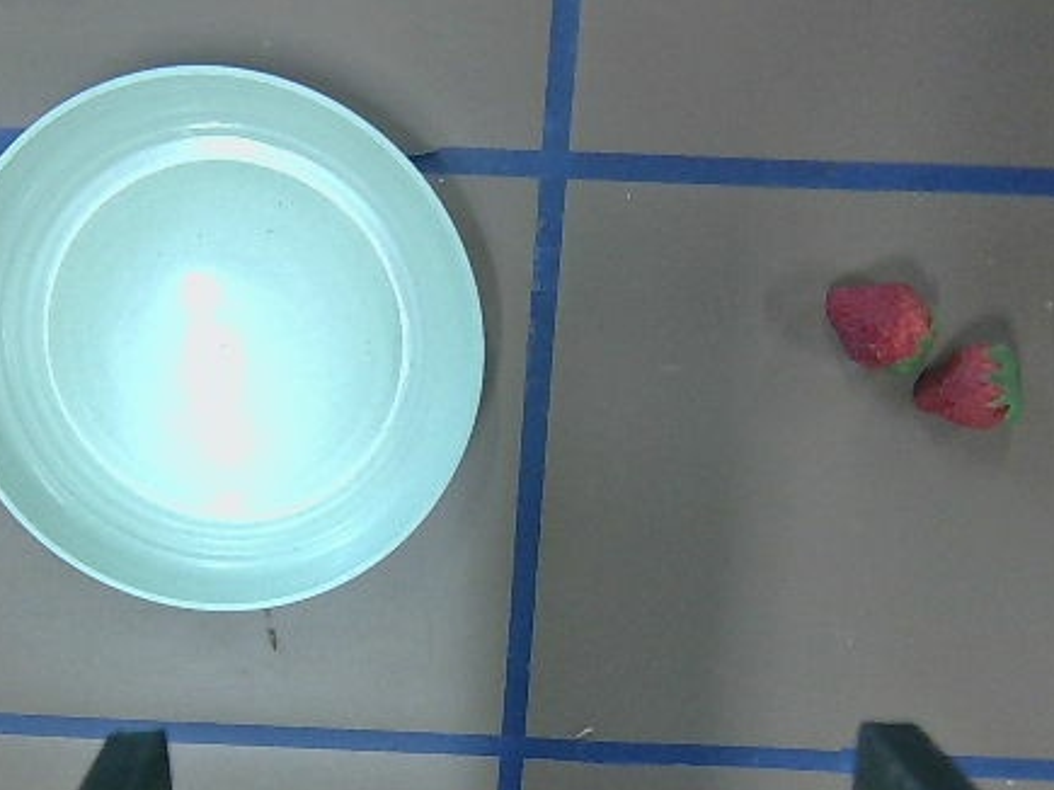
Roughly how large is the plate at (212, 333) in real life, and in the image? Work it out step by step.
Physical span ~ 19.6 cm
Opposite edges: (15, 142), (407, 534)
Span in pixels = sqrt((407 - 15)**2 + (534 - 142)**2) = 554 px
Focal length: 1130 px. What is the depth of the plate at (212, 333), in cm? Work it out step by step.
Distance from the camera = focal length * physical span / span in pixels = 1130 * 19.6 / 554 = 40.0 cm
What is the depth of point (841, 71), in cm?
40.4
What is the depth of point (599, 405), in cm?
43.8
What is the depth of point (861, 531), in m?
0.450
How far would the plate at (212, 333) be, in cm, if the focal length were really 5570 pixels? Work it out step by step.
Distance from the camera = focal length * physical span / span in pixels = 5570 * 19.6 / 554 = 197.1 cm
